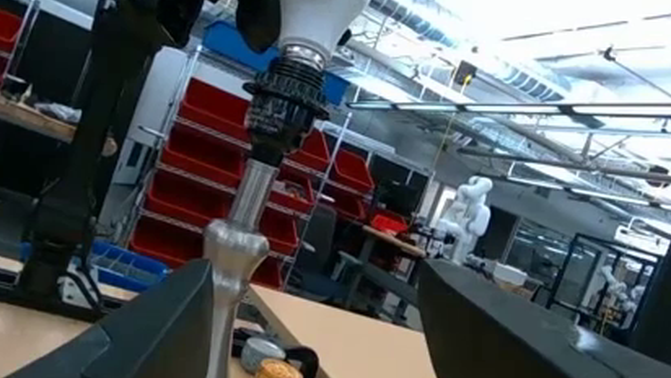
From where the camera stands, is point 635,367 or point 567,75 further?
point 567,75

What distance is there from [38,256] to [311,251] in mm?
3435

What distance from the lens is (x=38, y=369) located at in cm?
5.7

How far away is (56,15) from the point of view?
386.7 centimetres

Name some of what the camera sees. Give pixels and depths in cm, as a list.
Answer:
- bulb (316, 15): 30.1 cm
- stand (232, 266): 29.3 cm

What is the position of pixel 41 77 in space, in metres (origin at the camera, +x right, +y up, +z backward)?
(-2.295, 0.873, -3.839)

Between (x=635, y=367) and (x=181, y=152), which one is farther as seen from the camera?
(x=181, y=152)

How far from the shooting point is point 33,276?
2.162 ft

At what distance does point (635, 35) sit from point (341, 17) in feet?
15.621

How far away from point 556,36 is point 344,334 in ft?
14.428

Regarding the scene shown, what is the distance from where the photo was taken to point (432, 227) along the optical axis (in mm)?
3703

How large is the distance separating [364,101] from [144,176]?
2653 millimetres

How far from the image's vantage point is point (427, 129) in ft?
18.996

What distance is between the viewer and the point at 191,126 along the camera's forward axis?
3.355 metres

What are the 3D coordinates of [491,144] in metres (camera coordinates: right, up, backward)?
(1.601, 0.473, -5.796)

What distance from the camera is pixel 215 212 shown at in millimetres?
3523

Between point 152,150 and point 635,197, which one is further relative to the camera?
point 635,197

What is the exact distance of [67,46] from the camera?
154.25 inches
